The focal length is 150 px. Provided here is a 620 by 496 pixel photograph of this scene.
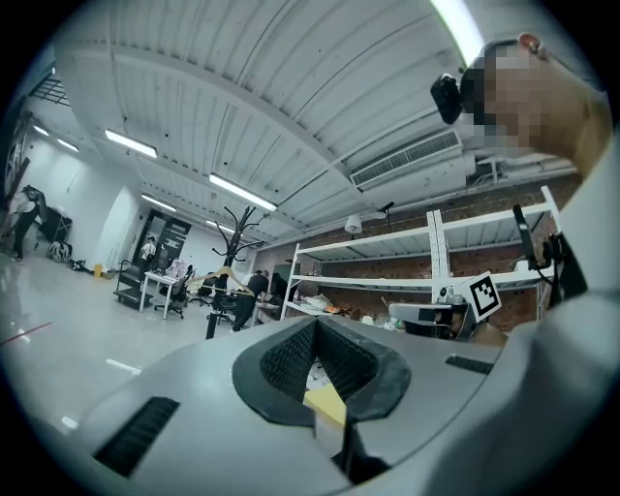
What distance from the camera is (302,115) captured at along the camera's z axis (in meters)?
1.253

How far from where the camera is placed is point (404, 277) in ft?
5.278

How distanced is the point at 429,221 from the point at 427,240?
29.0 cm

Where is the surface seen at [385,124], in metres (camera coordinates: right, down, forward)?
(0.751, -1.269, 1.157)

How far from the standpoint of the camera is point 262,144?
1684 mm

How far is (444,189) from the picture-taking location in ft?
4.430

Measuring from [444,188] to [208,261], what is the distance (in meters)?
6.855

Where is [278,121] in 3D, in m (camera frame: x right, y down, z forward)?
(-0.339, -1.263, 1.186)

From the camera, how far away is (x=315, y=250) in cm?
213.3

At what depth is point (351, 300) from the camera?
81.29 inches

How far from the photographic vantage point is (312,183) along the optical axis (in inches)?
89.87

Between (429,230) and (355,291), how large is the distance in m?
1.372

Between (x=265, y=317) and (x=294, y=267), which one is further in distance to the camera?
(x=265, y=317)

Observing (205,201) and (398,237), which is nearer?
(398,237)

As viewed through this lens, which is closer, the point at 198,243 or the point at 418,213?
the point at 418,213

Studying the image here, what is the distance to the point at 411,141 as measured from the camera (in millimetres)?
1247

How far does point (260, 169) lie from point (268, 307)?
2.843 metres

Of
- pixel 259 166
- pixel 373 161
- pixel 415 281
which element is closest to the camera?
pixel 415 281

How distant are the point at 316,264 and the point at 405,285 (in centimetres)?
195.9

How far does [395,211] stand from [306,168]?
145.5 centimetres

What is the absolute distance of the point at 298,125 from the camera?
135.0cm

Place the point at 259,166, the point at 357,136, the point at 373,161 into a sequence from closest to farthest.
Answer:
the point at 357,136 < the point at 373,161 < the point at 259,166

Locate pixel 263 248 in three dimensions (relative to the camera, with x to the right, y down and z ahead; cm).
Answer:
(-188.3, 5.6, 554.4)
